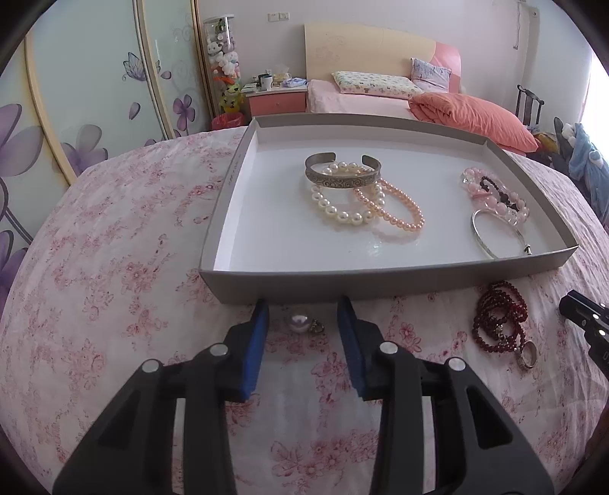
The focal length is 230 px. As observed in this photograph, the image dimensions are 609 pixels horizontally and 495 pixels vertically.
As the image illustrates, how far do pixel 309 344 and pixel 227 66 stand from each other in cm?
202.3

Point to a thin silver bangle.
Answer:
(490, 236)

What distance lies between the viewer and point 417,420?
0.04 m

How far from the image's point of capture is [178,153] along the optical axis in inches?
10.48

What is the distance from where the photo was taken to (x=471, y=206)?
18.0cm

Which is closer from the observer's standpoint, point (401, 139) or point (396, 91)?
point (401, 139)

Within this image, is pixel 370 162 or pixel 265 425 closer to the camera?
pixel 265 425

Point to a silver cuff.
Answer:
(342, 173)

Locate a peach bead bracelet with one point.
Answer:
(399, 213)

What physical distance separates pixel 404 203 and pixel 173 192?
218 millimetres

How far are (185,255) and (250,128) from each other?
145 mm

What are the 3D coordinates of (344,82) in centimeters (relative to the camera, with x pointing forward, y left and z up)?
(133.4, -29.1, 117.4)

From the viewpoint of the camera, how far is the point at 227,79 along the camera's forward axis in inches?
57.16

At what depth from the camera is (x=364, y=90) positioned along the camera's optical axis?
132.2 cm

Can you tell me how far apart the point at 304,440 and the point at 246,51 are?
7.350ft

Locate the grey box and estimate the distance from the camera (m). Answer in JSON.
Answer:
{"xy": [380, 276], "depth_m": 0.106}

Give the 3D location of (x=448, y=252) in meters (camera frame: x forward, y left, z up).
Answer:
(0.148, -0.106, -0.003)

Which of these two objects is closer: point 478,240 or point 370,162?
point 478,240

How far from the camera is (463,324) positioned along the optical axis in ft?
0.38

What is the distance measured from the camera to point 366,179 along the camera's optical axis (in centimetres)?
17.7

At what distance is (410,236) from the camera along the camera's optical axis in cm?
15.9
